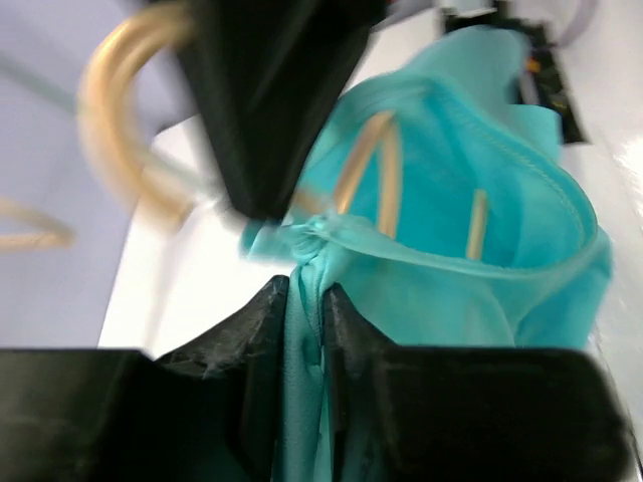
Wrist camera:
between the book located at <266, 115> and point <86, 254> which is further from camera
Not in view.

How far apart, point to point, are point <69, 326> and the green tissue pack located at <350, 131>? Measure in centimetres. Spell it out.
No green tissue pack in view.

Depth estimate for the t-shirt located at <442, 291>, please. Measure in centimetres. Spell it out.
Eighteen centimetres.

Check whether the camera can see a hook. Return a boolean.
True

